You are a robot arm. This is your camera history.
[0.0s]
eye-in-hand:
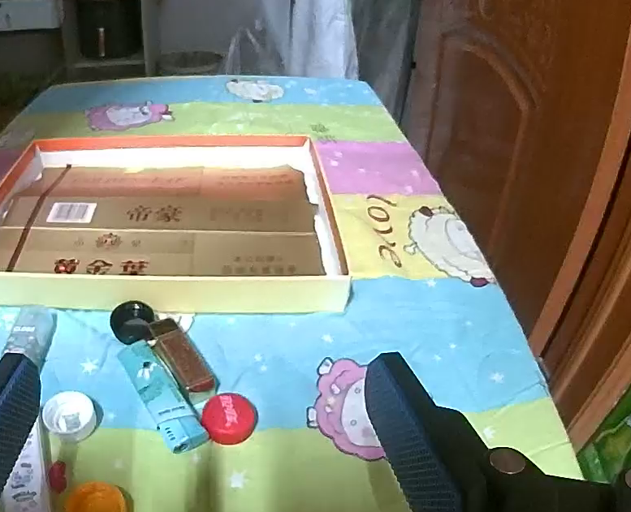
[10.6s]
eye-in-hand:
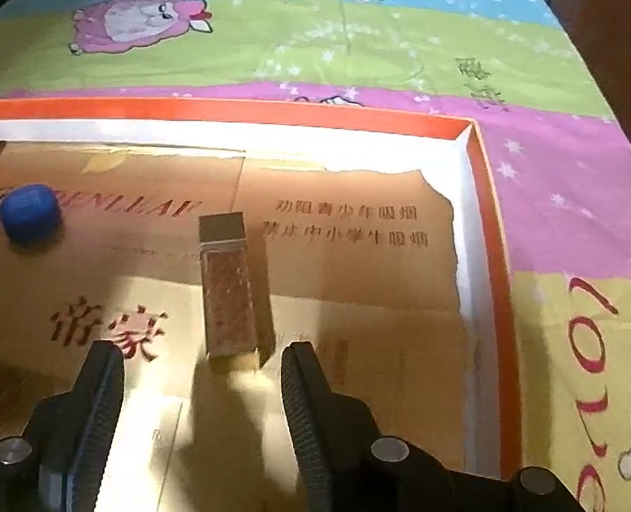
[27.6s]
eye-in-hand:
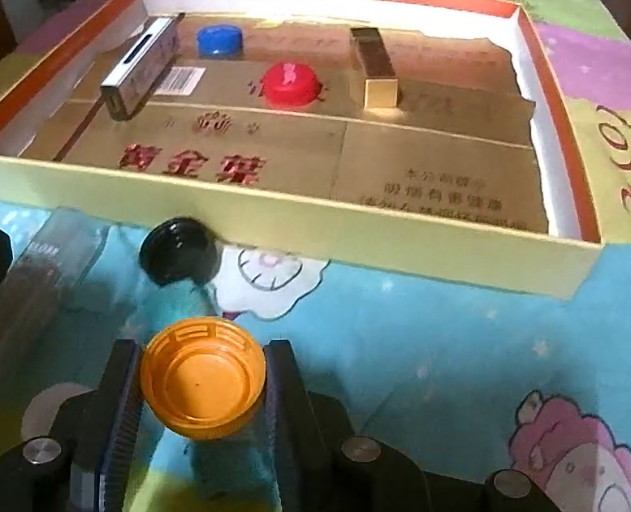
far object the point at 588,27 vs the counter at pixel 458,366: The point at 588,27
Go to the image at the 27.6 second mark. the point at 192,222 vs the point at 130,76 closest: The point at 192,222
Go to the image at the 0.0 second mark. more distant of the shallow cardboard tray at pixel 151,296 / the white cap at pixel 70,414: The shallow cardboard tray
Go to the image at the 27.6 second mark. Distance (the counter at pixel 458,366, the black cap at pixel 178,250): 11.2 cm
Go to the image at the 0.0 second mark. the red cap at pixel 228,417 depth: 26.2 cm
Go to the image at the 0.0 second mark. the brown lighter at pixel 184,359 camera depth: 28.5 cm
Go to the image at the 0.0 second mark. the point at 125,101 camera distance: 65.8 cm
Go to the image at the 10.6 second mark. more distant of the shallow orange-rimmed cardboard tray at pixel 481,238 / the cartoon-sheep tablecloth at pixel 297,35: The cartoon-sheep tablecloth
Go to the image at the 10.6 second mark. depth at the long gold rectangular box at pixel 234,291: 17.5 cm
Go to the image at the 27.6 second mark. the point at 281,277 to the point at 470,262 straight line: 7.3 cm
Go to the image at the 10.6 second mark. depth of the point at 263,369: 17.9 cm
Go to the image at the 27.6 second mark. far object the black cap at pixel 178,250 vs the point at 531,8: The point at 531,8
